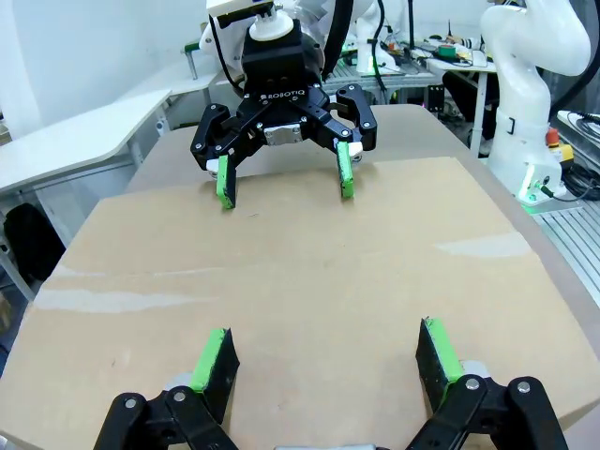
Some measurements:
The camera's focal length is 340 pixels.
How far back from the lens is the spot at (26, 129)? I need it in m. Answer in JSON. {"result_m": 1.276}
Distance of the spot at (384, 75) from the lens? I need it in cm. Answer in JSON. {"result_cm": 147.7}
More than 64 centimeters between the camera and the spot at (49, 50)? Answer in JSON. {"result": true}
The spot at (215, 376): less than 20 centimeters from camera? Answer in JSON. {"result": true}
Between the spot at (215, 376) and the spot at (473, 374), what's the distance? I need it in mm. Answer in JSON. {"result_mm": 88}
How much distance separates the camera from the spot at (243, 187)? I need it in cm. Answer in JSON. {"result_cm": 28.1}
